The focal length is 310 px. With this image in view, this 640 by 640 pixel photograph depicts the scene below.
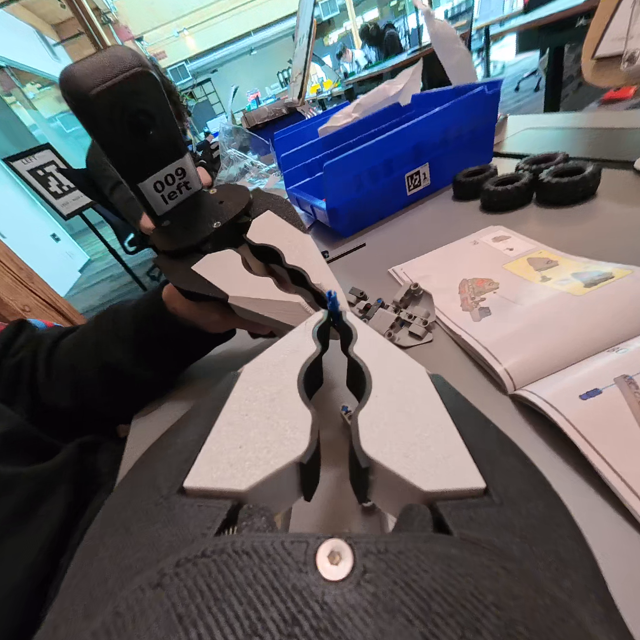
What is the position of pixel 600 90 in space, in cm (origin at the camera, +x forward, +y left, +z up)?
(207.7, -185.2, 149.6)

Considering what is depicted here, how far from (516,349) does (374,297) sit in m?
0.15

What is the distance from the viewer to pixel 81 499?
9.67 inches

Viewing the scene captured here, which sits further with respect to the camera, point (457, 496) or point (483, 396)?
point (483, 396)

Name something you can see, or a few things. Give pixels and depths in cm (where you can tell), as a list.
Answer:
- small grey sub-assembly [404, 319]: 26.3 cm
- blue bin [386, 170]: 43.1 cm
- grey lego beam [347, 411]
- open instruction booklet [547, 311]: 21.2 cm

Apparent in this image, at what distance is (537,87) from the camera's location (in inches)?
131.23

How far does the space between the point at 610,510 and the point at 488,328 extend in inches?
4.81

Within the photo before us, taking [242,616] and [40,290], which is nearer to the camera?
[242,616]

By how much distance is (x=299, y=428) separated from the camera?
75 mm

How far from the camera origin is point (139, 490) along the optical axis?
2.47 inches

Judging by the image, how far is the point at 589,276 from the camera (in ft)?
0.73

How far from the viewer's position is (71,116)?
461.2 cm

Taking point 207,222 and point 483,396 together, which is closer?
point 483,396

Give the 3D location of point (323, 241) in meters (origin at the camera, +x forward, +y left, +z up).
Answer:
(0.485, -0.007, 0.116)

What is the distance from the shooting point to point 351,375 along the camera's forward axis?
0.10 metres

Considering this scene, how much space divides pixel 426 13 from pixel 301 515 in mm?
604

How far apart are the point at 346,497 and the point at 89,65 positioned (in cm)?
25.3

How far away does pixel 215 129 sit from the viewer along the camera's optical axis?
4.98 m
